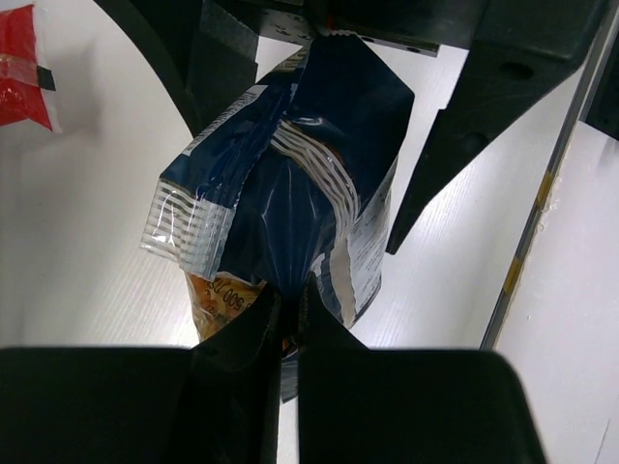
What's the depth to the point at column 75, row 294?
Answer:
34.1 centimetres.
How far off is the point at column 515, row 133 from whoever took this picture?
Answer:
40.6 centimetres.
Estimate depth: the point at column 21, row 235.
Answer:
33.8 centimetres.
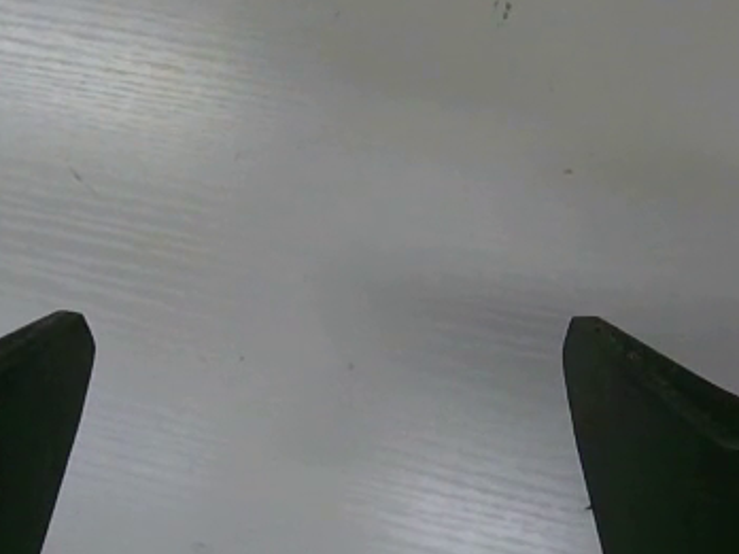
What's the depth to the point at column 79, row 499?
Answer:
30.7 centimetres.
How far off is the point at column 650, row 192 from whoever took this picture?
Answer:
28.6 centimetres.
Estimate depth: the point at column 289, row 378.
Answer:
29.8 centimetres.
